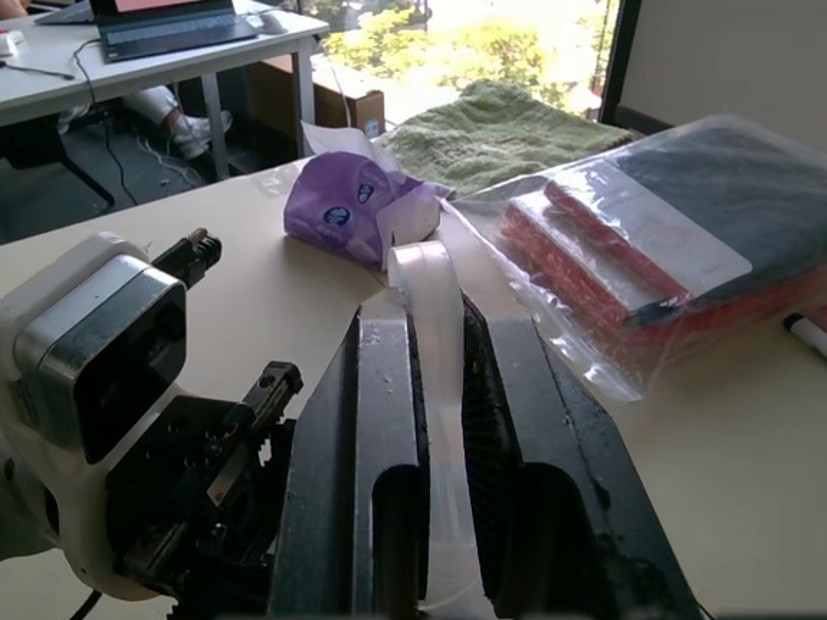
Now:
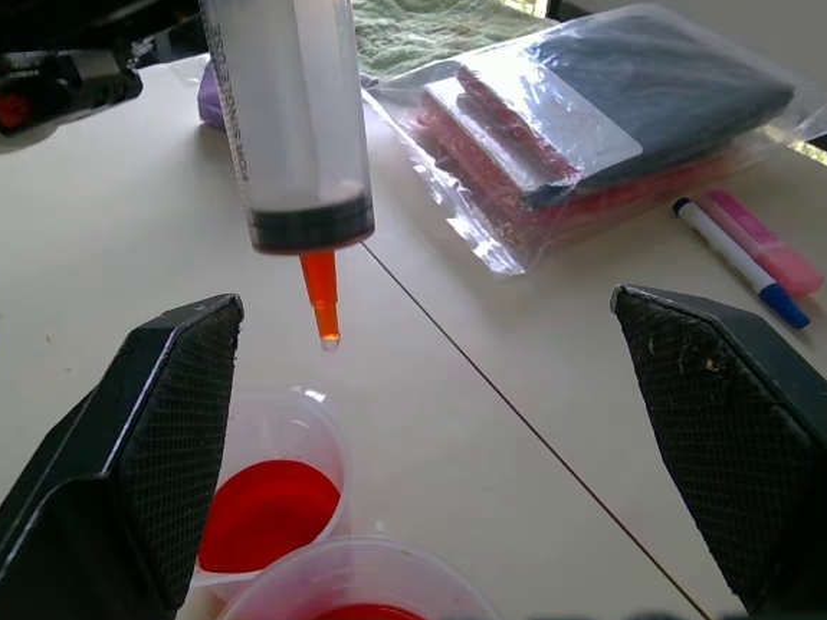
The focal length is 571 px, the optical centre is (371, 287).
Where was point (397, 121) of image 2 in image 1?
[485, 235]
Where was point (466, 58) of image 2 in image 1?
[553, 173]
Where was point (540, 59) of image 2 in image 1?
[628, 174]
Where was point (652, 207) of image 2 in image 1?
[758, 322]
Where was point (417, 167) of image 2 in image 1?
[513, 283]
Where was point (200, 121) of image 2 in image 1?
[284, 233]
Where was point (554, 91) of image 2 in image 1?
[649, 206]
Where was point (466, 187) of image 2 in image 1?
[566, 304]
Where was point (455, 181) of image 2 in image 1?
[552, 298]
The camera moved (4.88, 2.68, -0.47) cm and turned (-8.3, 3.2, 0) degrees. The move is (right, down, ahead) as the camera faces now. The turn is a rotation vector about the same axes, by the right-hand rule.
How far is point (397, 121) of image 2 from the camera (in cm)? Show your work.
In image 1: (485, 235)
Lens distortion: small
With the camera's turn undone = (485, 235) rotated by (8.3, -3.2, 0) degrees = (454, 151)
Parallax in x = 454 - 397 = 57 px
Pixels from centre = 454 - 371 = 83 px
Depth = (focal length * move right - pixels from centre * move ahead) / parallax = (571 * 4.88 - 83 * (-0.47)) / 57 = (2786.48 - (-39.01)) / 57 = 2825.49 / 57 = 49.6 cm
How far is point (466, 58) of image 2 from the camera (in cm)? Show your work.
In image 1: (553, 173)
Lens distortion: small
With the camera's turn undone = (553, 173) rotated by (8.3, -3.2, 0) degrees = (525, 86)
Parallax in x = 525 - 466 = 59 px
Pixels from centre = 525 - 371 = 154 px
Depth = (focal length * move right - pixels from centre * move ahead) / parallax = (571 * 4.88 - 154 * (-0.47)) / 59 = (2786.48 - (-72.38)) / 59 = 2858.86 / 59 = 48.5 cm
